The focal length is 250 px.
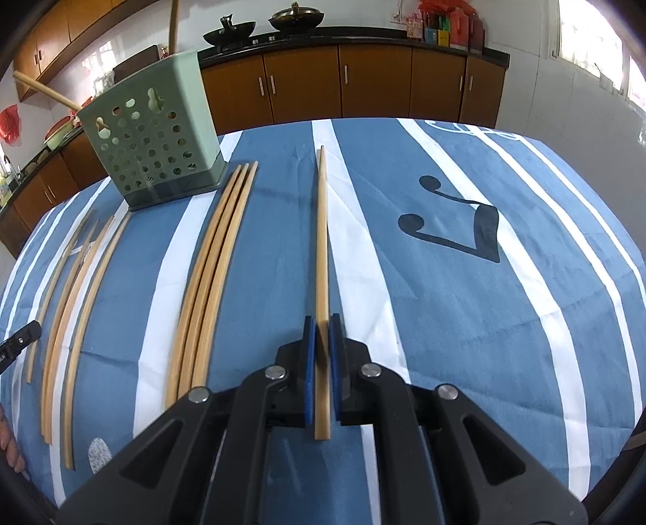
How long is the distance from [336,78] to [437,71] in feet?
2.003

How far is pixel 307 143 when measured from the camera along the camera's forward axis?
27.2 centimetres

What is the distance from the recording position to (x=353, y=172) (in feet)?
0.736

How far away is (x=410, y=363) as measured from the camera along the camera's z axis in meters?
0.114

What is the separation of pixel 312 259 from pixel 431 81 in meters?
1.517

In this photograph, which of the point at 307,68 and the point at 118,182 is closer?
the point at 118,182

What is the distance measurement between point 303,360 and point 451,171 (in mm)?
241

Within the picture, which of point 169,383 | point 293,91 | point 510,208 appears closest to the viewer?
point 169,383

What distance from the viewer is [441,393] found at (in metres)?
0.061

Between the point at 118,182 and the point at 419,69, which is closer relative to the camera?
the point at 118,182

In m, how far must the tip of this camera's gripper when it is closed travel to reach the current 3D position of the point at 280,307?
0.029

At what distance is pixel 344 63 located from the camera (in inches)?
37.71

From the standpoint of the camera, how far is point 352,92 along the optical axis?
1098 mm

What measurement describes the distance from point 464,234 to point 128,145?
307mm

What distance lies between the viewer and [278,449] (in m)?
0.091

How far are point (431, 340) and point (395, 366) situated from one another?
0.083ft

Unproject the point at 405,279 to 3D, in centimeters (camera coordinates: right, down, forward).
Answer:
(5.1, 1.0, 14.6)

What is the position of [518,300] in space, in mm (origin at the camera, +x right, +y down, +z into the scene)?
(132, 25, 127)

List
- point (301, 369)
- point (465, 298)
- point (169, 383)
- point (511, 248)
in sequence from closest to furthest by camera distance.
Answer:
point (301, 369), point (169, 383), point (465, 298), point (511, 248)

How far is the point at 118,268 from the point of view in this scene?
169mm

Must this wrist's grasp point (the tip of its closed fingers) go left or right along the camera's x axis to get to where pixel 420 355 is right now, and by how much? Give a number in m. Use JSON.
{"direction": "right", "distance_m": 0.050}

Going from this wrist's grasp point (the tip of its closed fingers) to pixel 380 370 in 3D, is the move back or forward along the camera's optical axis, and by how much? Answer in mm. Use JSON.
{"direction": "back", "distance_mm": 53}

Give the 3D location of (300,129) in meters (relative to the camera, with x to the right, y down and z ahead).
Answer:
(-0.030, -0.184, 0.304)

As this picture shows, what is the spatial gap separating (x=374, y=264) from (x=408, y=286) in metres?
0.026

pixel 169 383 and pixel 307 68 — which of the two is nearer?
pixel 169 383

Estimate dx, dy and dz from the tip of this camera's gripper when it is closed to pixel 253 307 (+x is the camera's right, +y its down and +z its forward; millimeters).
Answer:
(-41, -11, 11)

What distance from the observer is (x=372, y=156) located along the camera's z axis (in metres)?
0.244
